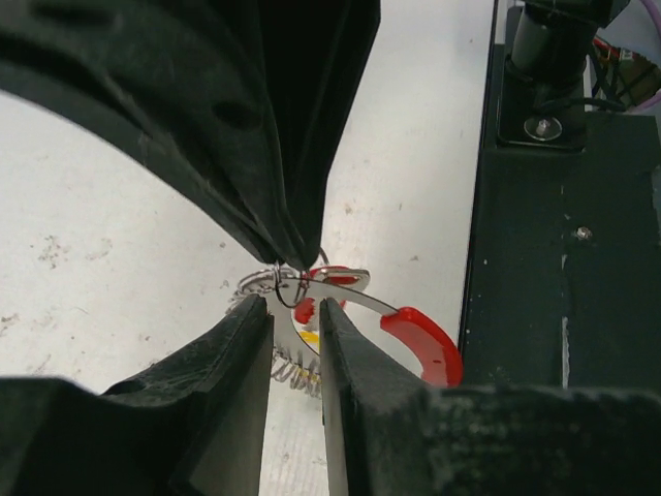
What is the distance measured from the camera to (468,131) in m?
0.410

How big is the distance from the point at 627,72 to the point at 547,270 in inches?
9.45

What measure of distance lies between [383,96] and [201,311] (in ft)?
0.887

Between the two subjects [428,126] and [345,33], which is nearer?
[345,33]

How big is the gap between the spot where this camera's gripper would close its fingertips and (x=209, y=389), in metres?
0.078

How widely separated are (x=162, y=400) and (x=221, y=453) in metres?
0.021

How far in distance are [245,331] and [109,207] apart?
35.6 centimetres

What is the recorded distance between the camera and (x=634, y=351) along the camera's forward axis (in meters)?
0.296

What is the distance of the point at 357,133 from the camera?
42.3 cm

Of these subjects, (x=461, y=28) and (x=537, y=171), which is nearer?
(x=537, y=171)

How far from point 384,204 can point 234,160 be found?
0.980 feet

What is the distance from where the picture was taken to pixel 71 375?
12.65 inches

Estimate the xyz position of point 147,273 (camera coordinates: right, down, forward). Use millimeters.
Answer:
(-152, 21, 363)

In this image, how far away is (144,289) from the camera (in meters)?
0.355

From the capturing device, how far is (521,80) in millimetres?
420

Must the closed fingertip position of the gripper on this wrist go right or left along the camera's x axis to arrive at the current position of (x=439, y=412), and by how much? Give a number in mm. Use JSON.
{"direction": "right", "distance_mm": 21}

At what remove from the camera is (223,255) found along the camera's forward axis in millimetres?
365

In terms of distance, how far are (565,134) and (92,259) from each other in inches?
16.54

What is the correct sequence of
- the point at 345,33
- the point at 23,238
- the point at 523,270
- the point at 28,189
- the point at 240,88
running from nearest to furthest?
the point at 240,88
the point at 345,33
the point at 523,270
the point at 23,238
the point at 28,189

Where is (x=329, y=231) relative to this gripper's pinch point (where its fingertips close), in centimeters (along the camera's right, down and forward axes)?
(1.2, -3.2, 21.8)

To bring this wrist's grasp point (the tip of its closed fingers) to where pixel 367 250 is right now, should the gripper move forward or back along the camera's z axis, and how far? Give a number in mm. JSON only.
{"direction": "forward", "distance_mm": 206}

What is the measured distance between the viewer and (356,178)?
39.5cm

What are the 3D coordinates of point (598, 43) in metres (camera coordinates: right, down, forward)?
(0.264, -0.201, 0.452)

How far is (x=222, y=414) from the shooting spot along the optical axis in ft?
0.249

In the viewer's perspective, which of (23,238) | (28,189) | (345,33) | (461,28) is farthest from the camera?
(461,28)

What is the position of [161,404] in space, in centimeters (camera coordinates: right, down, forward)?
(-2.1, 2.0, 5.5)

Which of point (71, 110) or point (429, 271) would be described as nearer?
point (71, 110)
